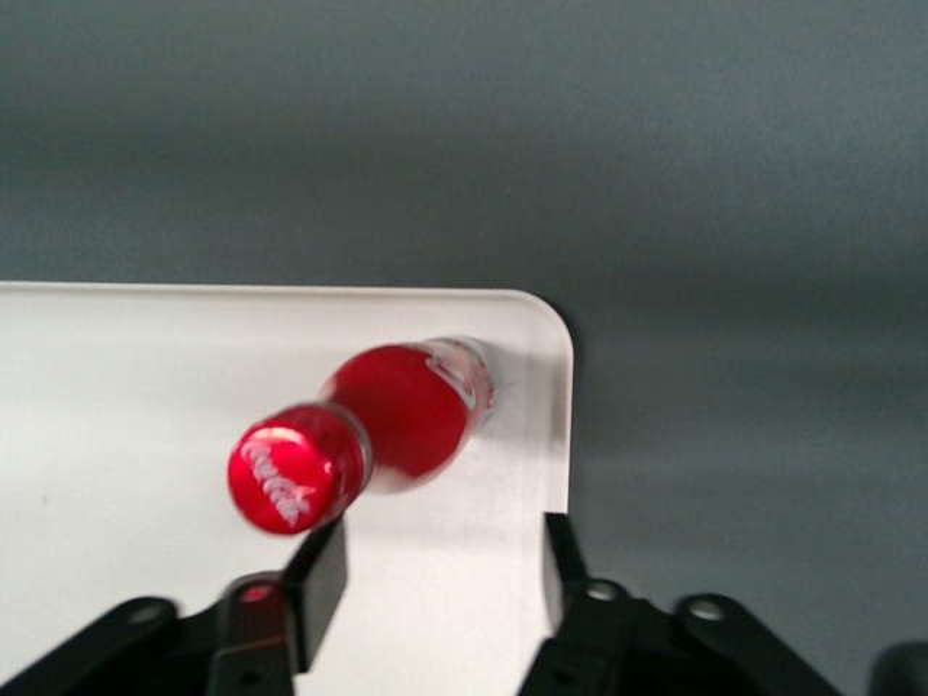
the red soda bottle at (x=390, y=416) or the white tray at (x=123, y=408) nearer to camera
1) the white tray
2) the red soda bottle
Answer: 2
